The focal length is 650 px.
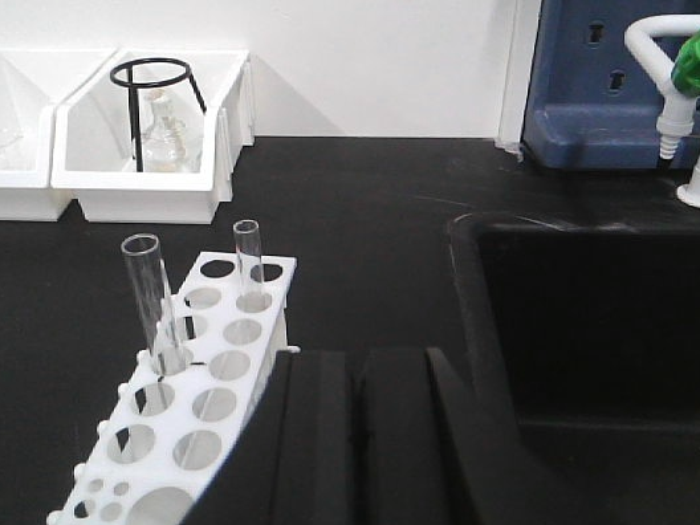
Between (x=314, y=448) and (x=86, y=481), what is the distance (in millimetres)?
267

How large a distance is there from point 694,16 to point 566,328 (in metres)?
0.331

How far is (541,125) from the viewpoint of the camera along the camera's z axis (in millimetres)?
741

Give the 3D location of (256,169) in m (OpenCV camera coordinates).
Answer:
(-0.109, -0.109, 0.761)

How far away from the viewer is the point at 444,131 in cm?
82.1

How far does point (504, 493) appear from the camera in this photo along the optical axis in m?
0.078

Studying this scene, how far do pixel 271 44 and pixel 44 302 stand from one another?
1.280ft

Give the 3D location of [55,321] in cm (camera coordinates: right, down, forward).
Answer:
(-24.3, 4.8, 55.0)

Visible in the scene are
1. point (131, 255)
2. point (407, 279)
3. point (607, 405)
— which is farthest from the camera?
point (607, 405)

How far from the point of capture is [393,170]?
29.74 inches

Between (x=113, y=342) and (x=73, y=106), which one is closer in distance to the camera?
(x=113, y=342)

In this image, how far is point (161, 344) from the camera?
1.182 feet

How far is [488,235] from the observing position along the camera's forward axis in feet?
2.142

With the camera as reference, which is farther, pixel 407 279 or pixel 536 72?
pixel 536 72

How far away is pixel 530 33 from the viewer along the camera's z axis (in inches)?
28.89

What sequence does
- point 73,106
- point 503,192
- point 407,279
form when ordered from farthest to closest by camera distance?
point 503,192 > point 73,106 > point 407,279

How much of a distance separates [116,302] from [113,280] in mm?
33

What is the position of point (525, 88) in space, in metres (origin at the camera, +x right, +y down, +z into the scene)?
(0.209, -0.207, 0.769)

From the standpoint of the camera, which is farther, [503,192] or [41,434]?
[503,192]

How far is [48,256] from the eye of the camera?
0.620 meters

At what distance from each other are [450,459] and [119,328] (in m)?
0.495

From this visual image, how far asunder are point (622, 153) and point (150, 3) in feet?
1.821

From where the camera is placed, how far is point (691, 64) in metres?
0.426
